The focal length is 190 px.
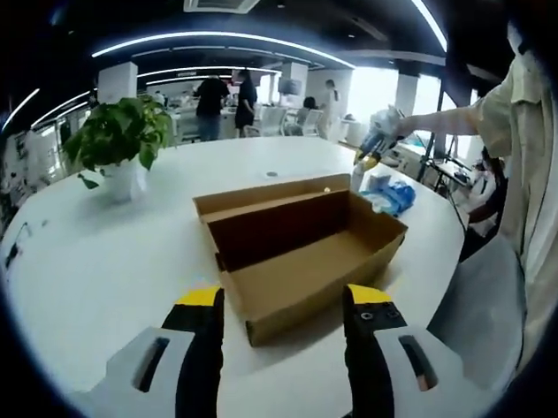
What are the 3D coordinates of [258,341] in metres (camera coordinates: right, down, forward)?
(-0.026, 0.160, 0.183)

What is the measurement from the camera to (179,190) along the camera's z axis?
19.37 inches

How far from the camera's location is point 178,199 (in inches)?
17.75

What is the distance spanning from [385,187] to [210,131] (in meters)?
2.67

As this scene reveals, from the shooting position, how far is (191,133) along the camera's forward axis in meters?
2.65

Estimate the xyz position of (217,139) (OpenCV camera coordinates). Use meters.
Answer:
(-0.970, -1.082, 2.658)

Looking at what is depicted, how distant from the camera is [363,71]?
4.00 m

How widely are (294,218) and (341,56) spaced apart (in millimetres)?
5719

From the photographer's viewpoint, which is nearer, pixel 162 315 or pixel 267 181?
pixel 162 315

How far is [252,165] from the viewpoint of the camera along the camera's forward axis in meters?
0.69

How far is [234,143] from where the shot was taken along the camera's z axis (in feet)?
3.16

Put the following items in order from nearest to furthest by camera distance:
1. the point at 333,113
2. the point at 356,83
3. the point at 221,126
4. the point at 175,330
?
the point at 175,330 → the point at 221,126 → the point at 333,113 → the point at 356,83

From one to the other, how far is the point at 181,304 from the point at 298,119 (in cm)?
333.9

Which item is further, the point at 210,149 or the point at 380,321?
the point at 210,149

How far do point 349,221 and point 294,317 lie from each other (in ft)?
0.87

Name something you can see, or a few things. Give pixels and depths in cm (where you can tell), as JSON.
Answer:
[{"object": "white table", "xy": [92, 262]}, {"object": "potted plant", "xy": [118, 136]}, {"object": "open shoe box", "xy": [303, 253], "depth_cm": 33.1}, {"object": "blue soft pack", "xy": [392, 196], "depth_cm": 48.1}, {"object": "pale sleeve", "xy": [491, 110]}]

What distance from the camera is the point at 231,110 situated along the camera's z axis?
9.431 ft

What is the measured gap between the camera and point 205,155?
769mm
